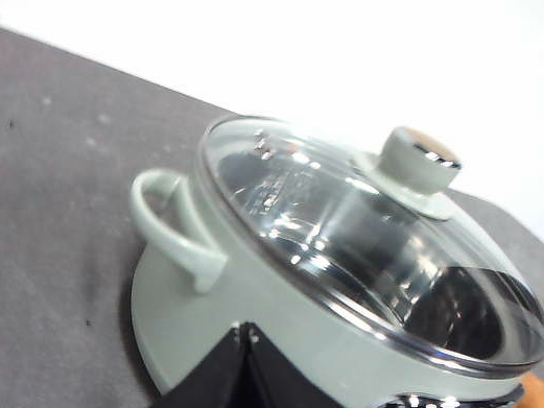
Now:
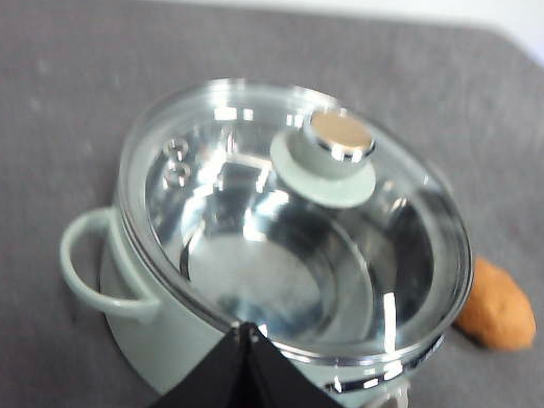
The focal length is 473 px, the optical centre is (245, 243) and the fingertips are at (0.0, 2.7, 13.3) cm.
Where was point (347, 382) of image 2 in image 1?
[423, 396]
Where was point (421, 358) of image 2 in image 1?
[502, 403]
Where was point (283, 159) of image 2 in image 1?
[368, 167]
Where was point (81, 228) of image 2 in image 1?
[152, 181]
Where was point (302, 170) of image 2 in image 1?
[386, 177]
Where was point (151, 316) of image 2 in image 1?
[214, 276]
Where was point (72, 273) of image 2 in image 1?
[142, 207]
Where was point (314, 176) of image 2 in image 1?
[398, 183]
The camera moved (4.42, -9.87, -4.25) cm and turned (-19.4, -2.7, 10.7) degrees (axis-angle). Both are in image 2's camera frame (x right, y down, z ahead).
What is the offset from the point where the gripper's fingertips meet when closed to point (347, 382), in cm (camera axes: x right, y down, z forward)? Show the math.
Match in image 1: (423, 396)
Lens distortion: small
Without the rotation = (423, 396) rotated by (19.4, 2.7, -10.7) degrees = (452, 196)
Parallax in y = 196 - 382 = -186 px
Pixels from centre = 196 - 243 = -47 px
Depth = (focal length × move down - pixels from centre × move ahead) / parallax = (473 × (-9.87) - (-47) × (-4.25)) / (-186) = (-4668.51 - 199.75) / (-186) = -4868.26 / (-186) = 26.2 cm
Right of the camera = (x - centre x) × depth / focal length = (347 - 245) × 26.2 / 473 = 5.6 cm
Down from the camera = (y - centre y) × depth / focal length = (382 - 243) × 26.2 / 473 = 7.7 cm
Offset = (right, down, depth) - fingertips = (5.6, 7.7, 26.2) - (0.0, 2.7, 13.3) = (5.6, 5.0, 12.9) cm
Between the fingers? no
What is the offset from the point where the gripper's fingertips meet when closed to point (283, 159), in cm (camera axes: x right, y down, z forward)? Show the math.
Match in image 1: (368, 167)
Lens distortion: small
Without the rotation = (368, 167) rotated by (19.4, 2.7, -10.7) degrees = (375, -44)
Parallax in y = -44 - 159 = -203 px
Pixels from centre = -44 - 243 = -287 px
Depth = (focal length × move down - pixels from centre × move ahead) / parallax = (473 × (-9.87) - (-287) × (-4.25)) / (-203) = (-4668.51 - 1219.75) / (-203) = -5888.26 / (-203) = 29.0 cm
Right of the camera = (x - centre x) × depth / focal length = (283 - 245) × 29.0 / 473 = 2.3 cm
Down from the camera = (y - centre y) × depth / focal length = (159 - 243) × 29.0 / 473 = -5.2 cm
Offset = (right, down, depth) - fingertips = (2.3, -5.2, 29.0) - (0.0, 2.7, 13.3) = (2.3, -7.9, 15.7) cm
Between the fingers? no
